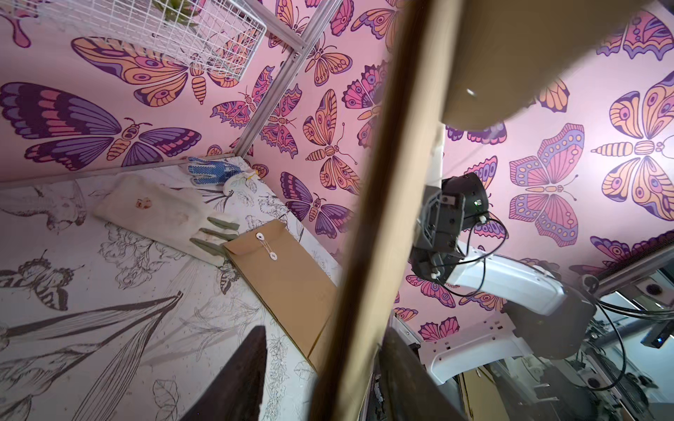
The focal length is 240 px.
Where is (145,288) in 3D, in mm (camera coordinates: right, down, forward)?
(-304, 130, 398)

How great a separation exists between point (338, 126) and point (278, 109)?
225mm

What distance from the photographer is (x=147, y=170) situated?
555mm

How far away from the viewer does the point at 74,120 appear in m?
0.40

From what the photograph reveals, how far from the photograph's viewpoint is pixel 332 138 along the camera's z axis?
78.1cm

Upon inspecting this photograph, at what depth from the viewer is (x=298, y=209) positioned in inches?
35.14

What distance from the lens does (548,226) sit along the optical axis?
0.65 meters

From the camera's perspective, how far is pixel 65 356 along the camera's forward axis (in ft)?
0.96

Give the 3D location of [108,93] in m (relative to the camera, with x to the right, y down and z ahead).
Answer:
(-0.376, -0.183, 0.408)

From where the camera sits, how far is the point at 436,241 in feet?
0.92

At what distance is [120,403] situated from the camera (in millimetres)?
300

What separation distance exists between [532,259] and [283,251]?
720 mm

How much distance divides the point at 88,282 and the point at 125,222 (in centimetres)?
11.6

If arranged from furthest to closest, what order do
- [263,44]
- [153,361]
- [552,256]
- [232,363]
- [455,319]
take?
[455,319] > [552,256] > [263,44] > [153,361] > [232,363]

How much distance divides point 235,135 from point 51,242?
54.6cm

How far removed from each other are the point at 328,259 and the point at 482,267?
0.51 metres

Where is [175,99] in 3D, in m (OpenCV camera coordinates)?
(-0.334, -0.222, 0.525)

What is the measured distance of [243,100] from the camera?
715mm

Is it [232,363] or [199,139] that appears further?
[199,139]

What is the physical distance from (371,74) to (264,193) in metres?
0.48

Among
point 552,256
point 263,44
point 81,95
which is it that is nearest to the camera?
point 81,95

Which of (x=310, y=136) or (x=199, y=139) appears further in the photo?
(x=310, y=136)

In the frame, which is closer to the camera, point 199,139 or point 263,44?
point 263,44
